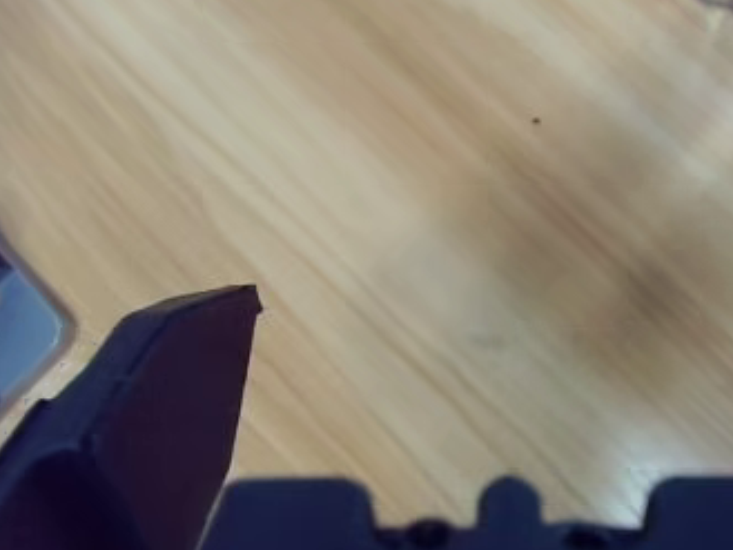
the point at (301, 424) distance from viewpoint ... 10.7 in
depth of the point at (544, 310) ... 9.8 in
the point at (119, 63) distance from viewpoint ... 12.9 in
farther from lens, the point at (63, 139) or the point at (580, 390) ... the point at (63, 139)
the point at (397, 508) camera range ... 10.0 in
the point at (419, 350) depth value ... 10.3 in
